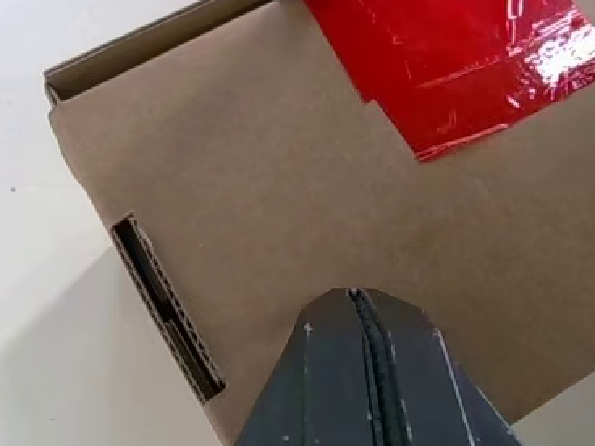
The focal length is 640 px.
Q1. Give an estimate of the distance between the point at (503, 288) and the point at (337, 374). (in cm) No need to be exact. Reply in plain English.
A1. Straight-line distance, the point at (503, 288) to the point at (337, 374): 4 cm.

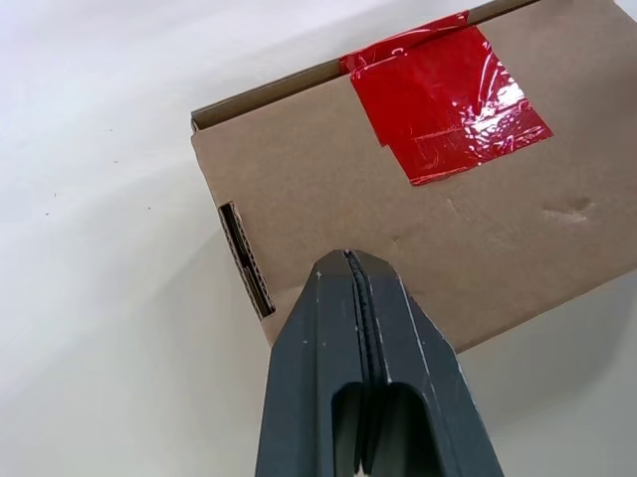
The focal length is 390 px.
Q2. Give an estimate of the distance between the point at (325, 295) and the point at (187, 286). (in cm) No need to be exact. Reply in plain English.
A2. Straight-line distance, the point at (325, 295) to the point at (187, 286): 8 cm.

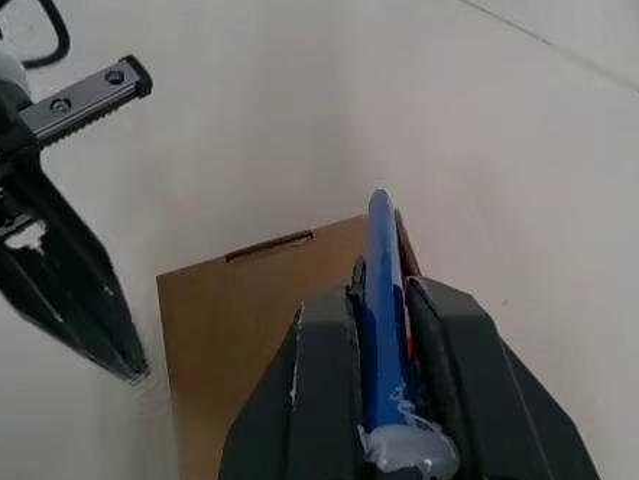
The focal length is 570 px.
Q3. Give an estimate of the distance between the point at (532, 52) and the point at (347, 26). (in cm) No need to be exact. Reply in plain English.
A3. Straight-line distance, the point at (532, 52) to the point at (347, 26): 11 cm.

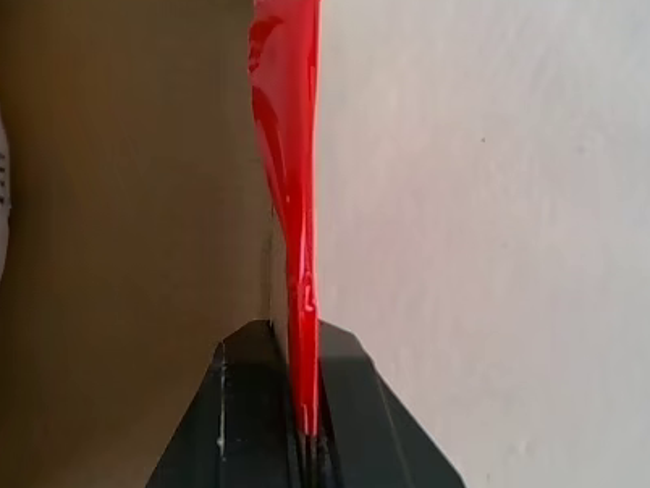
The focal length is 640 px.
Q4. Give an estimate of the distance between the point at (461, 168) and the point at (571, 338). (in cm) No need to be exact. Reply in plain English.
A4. Straight-line distance, the point at (461, 168) to the point at (571, 338): 5 cm.

